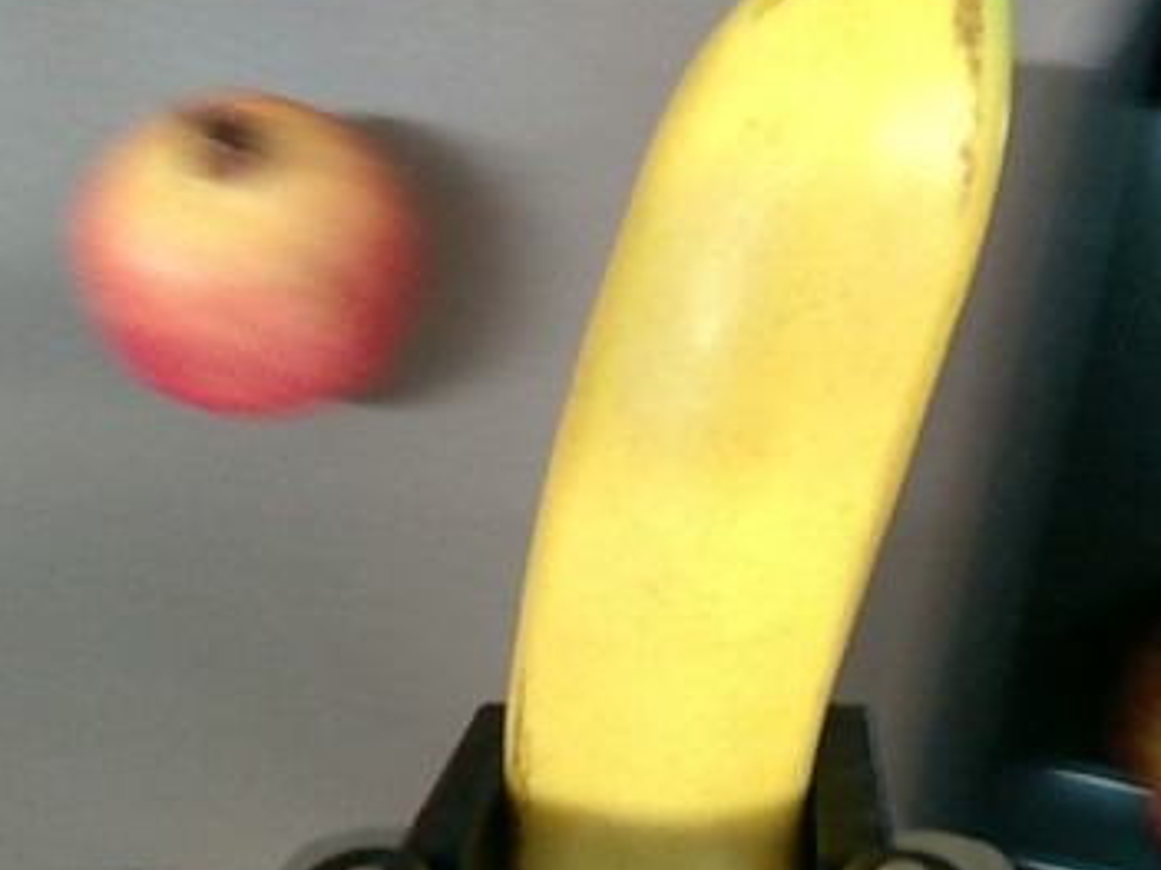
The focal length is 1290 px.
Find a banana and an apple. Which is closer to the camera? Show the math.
Banana: at (815, 190), depth ≈ 11.9 cm
Apple: at (249, 249), depth ≈ 28.1 cm
Comparison: 11.9 < 28.1
Answer: banana
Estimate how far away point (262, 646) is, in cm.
37.0
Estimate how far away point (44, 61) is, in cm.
35.5
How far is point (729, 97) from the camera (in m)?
0.124
